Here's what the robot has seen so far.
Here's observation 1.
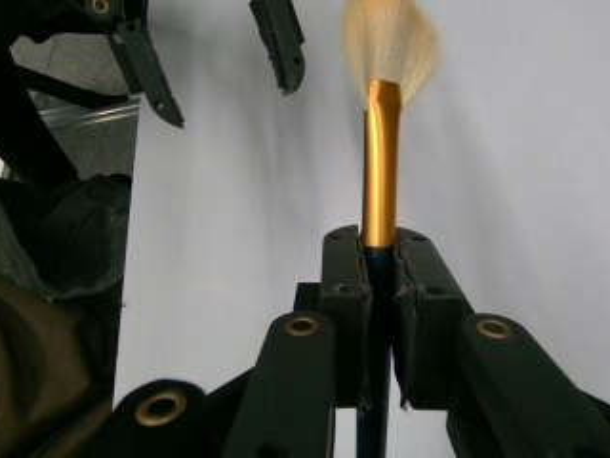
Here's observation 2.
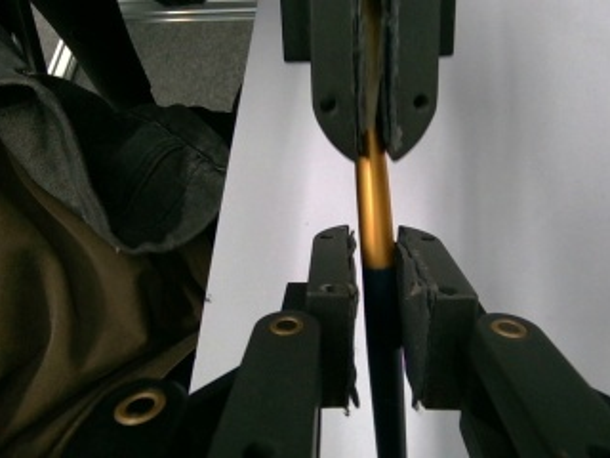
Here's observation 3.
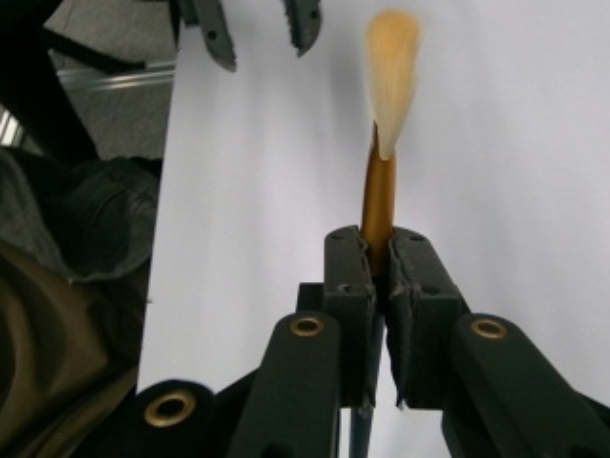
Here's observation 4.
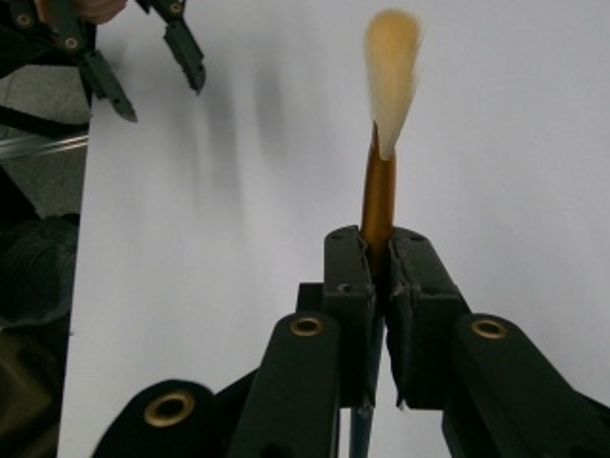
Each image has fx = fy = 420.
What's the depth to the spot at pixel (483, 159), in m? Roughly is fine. 0.29
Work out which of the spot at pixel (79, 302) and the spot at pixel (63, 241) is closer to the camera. spot at pixel (79, 302)
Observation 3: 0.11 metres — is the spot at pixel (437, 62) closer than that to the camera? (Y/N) N.
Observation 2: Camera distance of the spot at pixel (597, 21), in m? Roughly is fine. 0.21
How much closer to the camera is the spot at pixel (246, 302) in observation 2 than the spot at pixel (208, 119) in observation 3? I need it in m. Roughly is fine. 0.10
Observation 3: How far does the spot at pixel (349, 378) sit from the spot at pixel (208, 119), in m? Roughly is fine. 0.25
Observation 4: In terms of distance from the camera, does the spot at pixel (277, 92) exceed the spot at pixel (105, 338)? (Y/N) Y.
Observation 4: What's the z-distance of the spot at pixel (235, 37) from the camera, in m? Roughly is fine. 0.40
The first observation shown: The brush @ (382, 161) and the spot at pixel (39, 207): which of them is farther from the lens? spot at pixel (39, 207)
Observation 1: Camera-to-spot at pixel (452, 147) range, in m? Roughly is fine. 0.24
